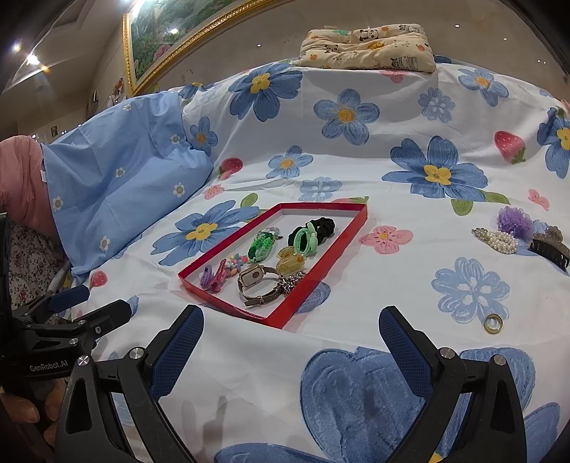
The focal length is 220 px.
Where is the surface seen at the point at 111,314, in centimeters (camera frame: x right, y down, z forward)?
(-12.7, 5.0, 11.3)

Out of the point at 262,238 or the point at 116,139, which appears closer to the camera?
the point at 262,238

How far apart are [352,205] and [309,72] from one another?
443 millimetres

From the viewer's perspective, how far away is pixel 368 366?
0.131 meters

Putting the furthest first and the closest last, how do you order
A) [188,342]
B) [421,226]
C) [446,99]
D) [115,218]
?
[115,218] → [446,99] → [421,226] → [188,342]

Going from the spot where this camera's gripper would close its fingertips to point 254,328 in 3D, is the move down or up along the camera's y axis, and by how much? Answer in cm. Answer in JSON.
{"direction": "down", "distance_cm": 4.0}

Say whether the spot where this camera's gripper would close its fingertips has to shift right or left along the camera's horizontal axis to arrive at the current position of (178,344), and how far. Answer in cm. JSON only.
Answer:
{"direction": "left", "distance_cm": 5.0}

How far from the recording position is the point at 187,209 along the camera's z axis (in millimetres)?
638

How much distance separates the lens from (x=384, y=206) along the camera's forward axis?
39.2 centimetres

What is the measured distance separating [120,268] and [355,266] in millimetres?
525

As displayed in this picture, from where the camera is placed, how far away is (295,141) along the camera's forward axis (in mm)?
618

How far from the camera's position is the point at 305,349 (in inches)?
6.25

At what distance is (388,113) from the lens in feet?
1.575

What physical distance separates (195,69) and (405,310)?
1.373m

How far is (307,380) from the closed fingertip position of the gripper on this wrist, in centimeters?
6.9

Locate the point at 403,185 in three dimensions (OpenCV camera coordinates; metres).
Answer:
(0.256, -0.132, 0.434)

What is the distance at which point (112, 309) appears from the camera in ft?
0.379

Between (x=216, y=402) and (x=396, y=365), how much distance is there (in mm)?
142

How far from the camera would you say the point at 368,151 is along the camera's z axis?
21.10 inches

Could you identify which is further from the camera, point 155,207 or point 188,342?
point 155,207

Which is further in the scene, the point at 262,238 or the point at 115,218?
the point at 115,218

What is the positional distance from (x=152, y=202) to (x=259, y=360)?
0.655 m

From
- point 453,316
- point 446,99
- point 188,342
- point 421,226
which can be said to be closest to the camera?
point 188,342

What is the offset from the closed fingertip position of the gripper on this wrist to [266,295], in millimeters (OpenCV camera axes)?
(-29, 25, 129)

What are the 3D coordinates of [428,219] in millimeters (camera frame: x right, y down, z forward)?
(235, -41, 316)

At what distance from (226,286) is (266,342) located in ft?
0.538

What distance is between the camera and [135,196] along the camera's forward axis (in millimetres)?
574
